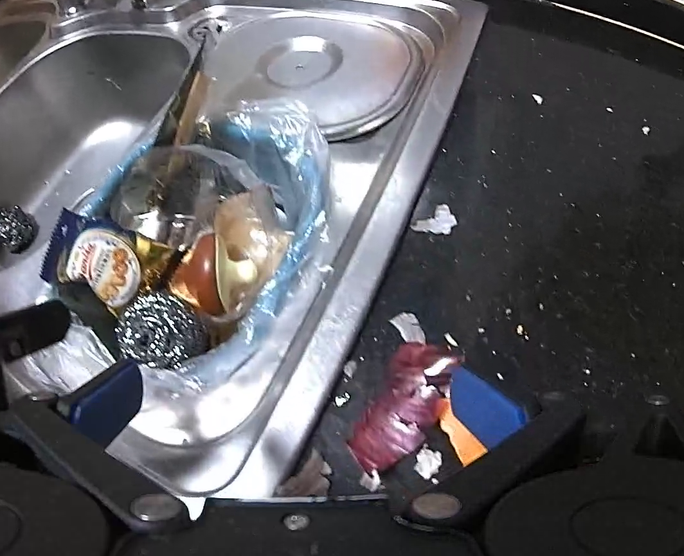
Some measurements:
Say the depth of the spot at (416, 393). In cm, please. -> Looks like 21.6 cm.
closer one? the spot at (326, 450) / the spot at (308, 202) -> Pretty sure it's the spot at (326, 450).
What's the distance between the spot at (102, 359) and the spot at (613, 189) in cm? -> My estimate is 32.0 cm.
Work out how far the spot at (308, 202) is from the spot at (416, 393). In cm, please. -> About 13.5 cm apart.
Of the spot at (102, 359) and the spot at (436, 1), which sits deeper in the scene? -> The spot at (436, 1) is farther.
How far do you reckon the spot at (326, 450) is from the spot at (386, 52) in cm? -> Best guess: 31.5 cm.
